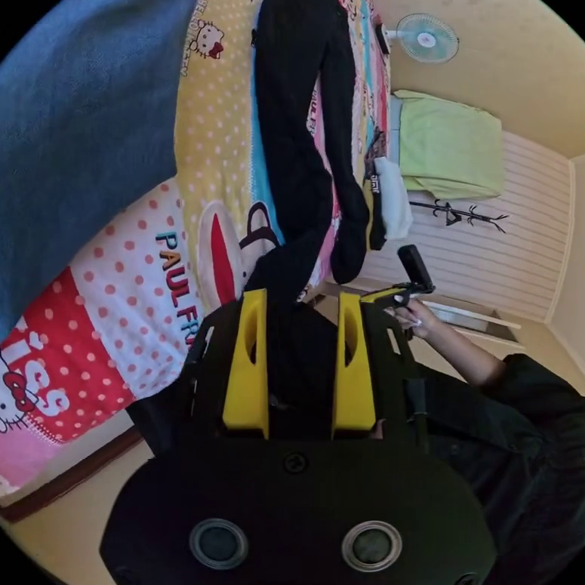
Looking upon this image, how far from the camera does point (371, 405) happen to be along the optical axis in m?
0.06

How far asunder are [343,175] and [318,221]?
213 mm

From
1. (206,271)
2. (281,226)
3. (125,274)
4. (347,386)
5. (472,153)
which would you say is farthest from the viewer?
(472,153)

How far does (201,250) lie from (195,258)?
0.01 m

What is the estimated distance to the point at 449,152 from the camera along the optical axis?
117.6 centimetres

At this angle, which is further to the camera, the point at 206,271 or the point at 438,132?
the point at 438,132

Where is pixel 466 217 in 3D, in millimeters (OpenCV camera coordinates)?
(1546, -688, 1434)

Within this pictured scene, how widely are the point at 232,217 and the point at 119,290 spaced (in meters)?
0.13

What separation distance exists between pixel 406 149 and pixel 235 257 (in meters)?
1.87

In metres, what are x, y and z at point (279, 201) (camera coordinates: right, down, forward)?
(-0.018, -0.122, 0.271)

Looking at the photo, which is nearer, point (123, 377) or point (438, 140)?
point (123, 377)

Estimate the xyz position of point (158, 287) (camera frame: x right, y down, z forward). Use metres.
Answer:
(-0.109, -0.005, 0.154)

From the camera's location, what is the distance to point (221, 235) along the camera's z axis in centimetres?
20.6

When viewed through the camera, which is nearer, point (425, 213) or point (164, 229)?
point (164, 229)

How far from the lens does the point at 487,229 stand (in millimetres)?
1366

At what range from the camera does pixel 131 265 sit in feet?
0.43

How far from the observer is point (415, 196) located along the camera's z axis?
1.62m

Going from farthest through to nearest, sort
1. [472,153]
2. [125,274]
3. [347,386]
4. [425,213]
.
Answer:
[425,213], [472,153], [125,274], [347,386]

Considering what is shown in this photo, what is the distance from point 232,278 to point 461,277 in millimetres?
2267

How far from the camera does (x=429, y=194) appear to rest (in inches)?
60.71

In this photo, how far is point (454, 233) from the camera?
61.56 inches

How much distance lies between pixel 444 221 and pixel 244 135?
2048 mm

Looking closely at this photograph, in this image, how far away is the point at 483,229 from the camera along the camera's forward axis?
1387 millimetres
